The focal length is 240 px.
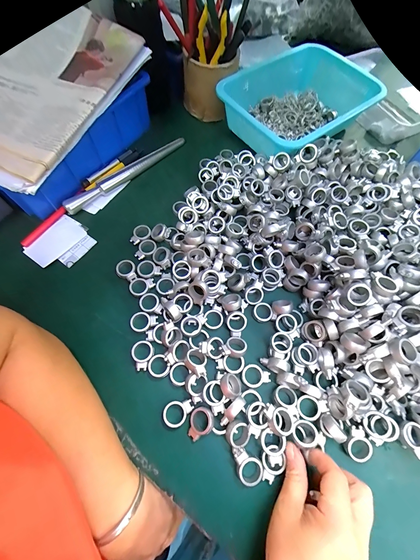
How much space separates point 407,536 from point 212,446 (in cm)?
21.0

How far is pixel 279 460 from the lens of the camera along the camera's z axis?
24.6 cm

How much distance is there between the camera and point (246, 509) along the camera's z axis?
24.2 centimetres

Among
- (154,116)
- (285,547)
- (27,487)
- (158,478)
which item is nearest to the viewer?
(27,487)

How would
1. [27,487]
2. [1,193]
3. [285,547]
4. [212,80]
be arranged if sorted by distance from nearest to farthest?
[27,487] → [285,547] → [1,193] → [212,80]

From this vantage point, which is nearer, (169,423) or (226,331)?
(169,423)

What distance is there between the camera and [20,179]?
11.82 inches

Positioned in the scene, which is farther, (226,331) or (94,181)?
(94,181)

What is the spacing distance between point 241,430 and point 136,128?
1.632 ft

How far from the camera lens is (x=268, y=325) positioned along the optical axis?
32.1 centimetres

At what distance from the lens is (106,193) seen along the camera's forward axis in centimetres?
40.6

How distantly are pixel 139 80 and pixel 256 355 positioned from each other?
1.479 ft

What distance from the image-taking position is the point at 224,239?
0.348 m

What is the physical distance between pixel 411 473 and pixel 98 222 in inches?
20.30

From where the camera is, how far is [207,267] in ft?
1.045

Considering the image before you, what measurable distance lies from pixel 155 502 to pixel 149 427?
6.7 cm

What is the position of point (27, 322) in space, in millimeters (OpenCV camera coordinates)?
(-186, 43, 244)

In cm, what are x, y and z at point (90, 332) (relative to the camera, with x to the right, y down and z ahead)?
(-15.5, 6.8, 31.1)

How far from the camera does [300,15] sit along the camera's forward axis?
54.4 cm

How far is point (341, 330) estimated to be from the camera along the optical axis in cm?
27.7

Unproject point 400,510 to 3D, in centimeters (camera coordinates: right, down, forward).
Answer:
(19.7, 23.9, 24.8)

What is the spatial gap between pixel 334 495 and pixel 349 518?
1.5cm

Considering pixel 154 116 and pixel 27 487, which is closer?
pixel 27 487
